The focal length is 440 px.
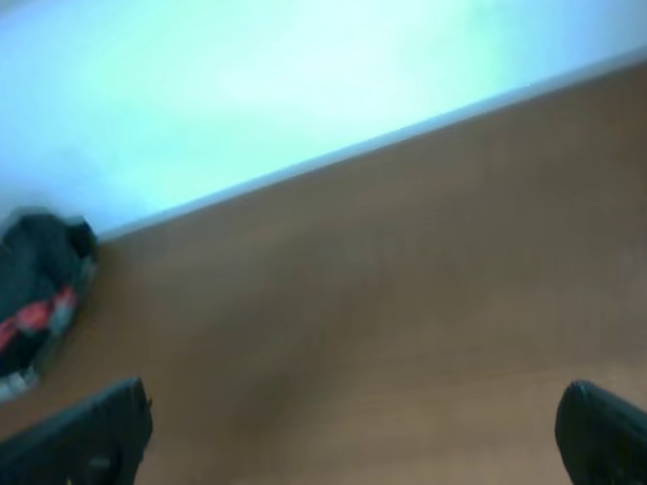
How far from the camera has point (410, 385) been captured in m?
0.455

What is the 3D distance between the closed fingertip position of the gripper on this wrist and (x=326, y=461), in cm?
39.6

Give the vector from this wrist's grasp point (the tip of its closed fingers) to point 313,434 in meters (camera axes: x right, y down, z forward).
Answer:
(-0.016, 0.170, 0.372)

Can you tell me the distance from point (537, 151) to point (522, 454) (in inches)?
15.35

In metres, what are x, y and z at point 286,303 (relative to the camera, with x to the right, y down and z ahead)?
(-0.049, 0.083, 0.596)

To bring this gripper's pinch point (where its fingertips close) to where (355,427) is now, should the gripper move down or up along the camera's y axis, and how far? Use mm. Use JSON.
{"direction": "down", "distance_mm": 158}

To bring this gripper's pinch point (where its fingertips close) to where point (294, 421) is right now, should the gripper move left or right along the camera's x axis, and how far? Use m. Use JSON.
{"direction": "left", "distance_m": 0.038}

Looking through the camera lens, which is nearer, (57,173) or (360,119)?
(360,119)

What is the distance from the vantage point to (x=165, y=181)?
0.776 meters

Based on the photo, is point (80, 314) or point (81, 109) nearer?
point (81, 109)

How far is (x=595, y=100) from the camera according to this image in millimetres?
588

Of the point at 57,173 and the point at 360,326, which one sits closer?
the point at 360,326

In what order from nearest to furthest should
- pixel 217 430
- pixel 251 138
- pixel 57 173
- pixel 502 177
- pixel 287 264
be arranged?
pixel 217 430 → pixel 502 177 → pixel 287 264 → pixel 251 138 → pixel 57 173

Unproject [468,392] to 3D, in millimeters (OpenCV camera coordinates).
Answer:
(144, 149, 425)

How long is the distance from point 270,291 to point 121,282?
320mm

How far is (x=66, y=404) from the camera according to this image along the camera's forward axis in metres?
0.653

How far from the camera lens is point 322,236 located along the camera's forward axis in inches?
25.45

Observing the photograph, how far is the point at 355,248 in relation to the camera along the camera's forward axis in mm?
606

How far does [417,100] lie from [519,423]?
0.465 metres

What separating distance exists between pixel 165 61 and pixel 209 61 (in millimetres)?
61

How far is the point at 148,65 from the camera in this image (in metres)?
0.621

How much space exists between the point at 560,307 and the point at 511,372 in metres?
0.087

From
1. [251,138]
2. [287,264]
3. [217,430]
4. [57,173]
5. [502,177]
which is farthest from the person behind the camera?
[57,173]

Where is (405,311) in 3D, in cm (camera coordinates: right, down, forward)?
(9.7, 8.2, 51.1)

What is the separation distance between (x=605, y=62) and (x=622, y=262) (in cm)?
33.6

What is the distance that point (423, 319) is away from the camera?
1.621 feet

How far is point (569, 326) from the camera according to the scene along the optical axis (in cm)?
42.1
